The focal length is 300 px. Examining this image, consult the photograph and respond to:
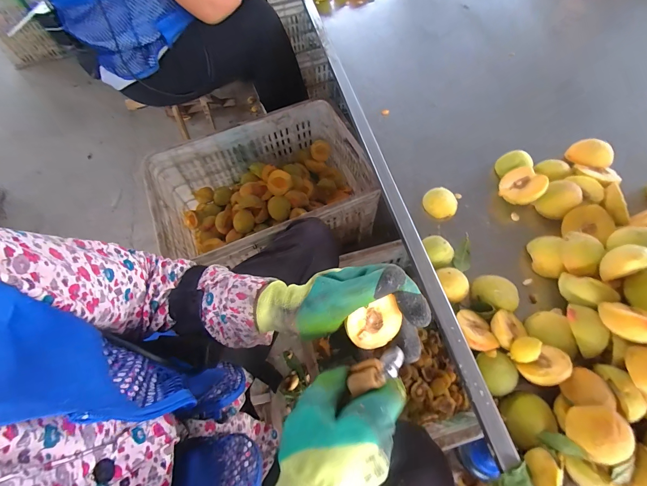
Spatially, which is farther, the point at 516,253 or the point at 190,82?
the point at 190,82

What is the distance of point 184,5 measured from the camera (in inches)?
27.32

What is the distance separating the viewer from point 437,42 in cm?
72.0

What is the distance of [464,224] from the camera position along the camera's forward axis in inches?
20.22

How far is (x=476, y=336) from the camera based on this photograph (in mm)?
394

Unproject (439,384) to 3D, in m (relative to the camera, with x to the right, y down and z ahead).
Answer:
(0.236, 0.288, 0.616)

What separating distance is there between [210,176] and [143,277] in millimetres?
659

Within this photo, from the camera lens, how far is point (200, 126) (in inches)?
48.04

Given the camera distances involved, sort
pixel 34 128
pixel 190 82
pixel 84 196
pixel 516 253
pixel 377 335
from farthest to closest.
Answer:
1. pixel 34 128
2. pixel 84 196
3. pixel 190 82
4. pixel 516 253
5. pixel 377 335

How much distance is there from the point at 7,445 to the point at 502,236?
587 mm

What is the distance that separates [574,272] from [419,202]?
0.24m

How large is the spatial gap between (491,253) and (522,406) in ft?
0.72

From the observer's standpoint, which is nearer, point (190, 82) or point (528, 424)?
point (528, 424)

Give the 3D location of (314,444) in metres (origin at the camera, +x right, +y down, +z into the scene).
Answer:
(-0.006, 0.150, 0.225)

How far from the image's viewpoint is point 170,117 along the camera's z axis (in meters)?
1.23

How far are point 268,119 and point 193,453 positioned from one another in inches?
30.14

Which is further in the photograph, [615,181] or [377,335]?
[615,181]

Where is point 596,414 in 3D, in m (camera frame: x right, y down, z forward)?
(0.291, 0.183, 0.323)

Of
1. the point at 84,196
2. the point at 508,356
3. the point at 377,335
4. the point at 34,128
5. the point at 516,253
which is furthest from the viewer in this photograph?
the point at 34,128

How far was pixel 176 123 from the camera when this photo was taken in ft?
4.04

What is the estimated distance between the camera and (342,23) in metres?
0.78

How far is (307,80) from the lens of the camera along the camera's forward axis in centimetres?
106.9

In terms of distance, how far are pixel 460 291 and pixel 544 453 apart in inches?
7.72
